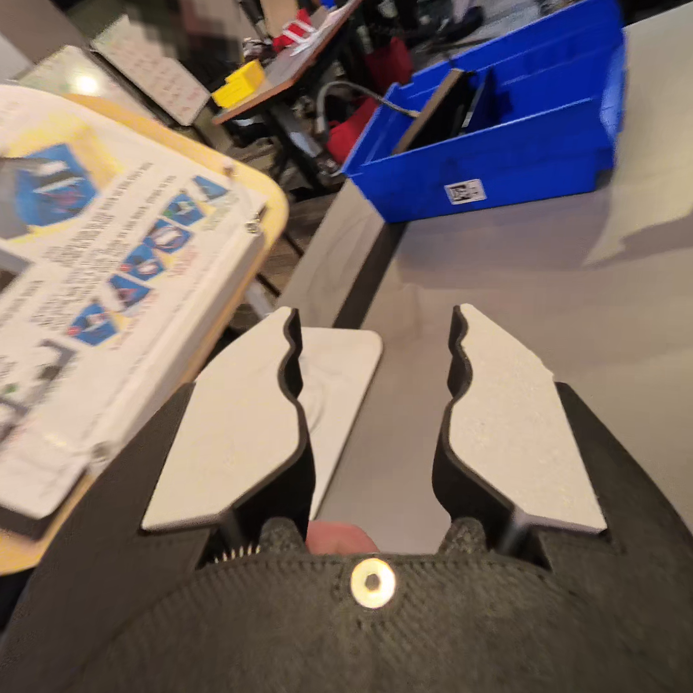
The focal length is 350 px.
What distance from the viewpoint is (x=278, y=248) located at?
2492 mm

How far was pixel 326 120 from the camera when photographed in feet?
8.287

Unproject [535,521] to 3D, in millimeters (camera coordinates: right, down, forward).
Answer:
(33, 30, 58)

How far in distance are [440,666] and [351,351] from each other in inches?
14.50

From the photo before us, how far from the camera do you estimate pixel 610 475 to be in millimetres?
64

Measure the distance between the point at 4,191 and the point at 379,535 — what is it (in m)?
0.390

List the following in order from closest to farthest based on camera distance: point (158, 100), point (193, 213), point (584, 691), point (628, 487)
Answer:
1. point (584, 691)
2. point (628, 487)
3. point (193, 213)
4. point (158, 100)

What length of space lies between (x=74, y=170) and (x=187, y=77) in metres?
1.470

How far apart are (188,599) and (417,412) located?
29.1 cm

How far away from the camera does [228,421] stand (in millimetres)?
82

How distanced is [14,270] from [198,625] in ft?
1.043

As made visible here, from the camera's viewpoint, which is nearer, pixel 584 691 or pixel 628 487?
pixel 584 691

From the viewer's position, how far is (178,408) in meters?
0.087

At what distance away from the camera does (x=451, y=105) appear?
451mm

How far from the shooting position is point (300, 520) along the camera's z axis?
0.271 meters

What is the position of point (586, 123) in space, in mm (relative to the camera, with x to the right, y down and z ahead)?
(214, -198, 289)

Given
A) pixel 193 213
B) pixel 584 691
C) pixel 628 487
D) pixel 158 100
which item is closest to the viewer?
pixel 584 691

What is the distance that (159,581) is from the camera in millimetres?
56

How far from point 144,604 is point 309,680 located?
0.088 feet

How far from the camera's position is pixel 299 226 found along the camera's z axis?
8.194 feet

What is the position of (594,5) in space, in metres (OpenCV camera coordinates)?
(0.275, -0.377, 0.355)

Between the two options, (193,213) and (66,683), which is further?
(193,213)

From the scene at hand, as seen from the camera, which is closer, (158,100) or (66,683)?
(66,683)
